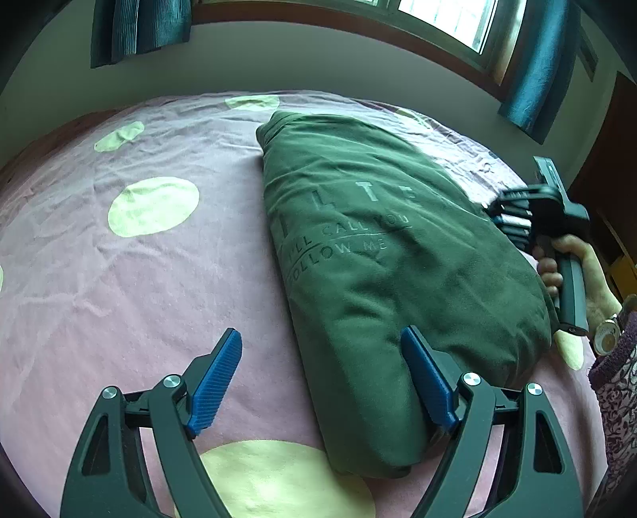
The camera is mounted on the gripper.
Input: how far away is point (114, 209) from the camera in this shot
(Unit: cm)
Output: 18.0 cm from the camera.
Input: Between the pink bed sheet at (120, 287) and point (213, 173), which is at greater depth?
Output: Point (213, 173) is further away.
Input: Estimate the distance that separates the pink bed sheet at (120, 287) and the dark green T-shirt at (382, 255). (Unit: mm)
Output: Around 187 mm, point to point.
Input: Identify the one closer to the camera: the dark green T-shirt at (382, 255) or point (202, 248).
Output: I'd say the dark green T-shirt at (382, 255).
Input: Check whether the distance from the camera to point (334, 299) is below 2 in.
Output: No.
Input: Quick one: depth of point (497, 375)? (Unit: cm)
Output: Roughly 9.3 cm from the viewpoint.
